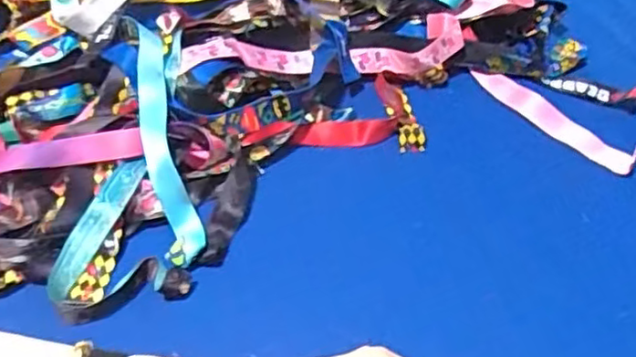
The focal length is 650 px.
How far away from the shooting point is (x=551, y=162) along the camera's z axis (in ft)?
1.765

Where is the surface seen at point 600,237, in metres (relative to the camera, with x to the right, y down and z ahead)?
(0.214, 0.045, 0.497)

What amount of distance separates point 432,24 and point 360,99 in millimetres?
99

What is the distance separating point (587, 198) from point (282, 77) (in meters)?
0.265

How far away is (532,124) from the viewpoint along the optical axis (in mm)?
557

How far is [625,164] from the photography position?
1.716ft

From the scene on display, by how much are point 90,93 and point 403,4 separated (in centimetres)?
28.2

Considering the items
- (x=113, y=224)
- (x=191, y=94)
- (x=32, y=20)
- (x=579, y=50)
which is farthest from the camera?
(x=579, y=50)

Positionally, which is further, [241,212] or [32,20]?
[32,20]

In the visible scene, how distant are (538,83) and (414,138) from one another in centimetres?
14.5

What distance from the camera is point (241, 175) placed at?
0.473m

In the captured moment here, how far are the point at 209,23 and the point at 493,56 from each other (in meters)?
0.257

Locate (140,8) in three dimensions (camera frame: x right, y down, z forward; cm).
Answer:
(-14.8, -14.2, 54.2)

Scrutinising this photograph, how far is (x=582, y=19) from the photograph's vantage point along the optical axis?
660 millimetres

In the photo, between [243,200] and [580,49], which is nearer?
[243,200]

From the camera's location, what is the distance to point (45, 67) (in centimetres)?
51.0

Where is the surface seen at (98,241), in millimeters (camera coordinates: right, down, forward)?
(-149, 42, 442)

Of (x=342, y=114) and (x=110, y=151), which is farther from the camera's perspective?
(x=342, y=114)

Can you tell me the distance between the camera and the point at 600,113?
1.876ft

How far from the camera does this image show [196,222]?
456mm

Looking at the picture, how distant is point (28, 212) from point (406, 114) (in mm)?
302

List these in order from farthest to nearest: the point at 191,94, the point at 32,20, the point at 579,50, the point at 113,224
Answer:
the point at 579,50 → the point at 32,20 → the point at 191,94 → the point at 113,224

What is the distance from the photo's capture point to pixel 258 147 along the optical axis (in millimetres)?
508
